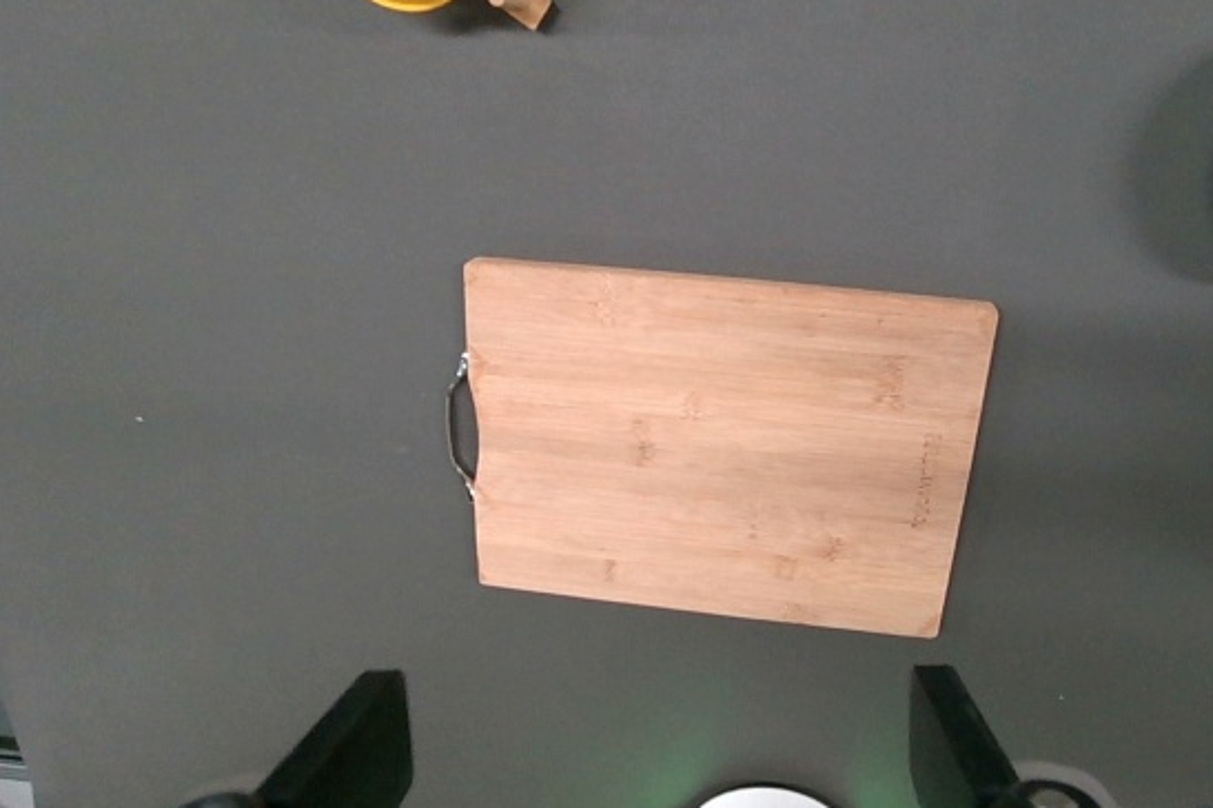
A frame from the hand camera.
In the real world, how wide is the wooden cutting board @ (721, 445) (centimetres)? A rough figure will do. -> Around 33 centimetres.
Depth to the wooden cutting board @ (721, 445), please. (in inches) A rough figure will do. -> Around 22 inches.
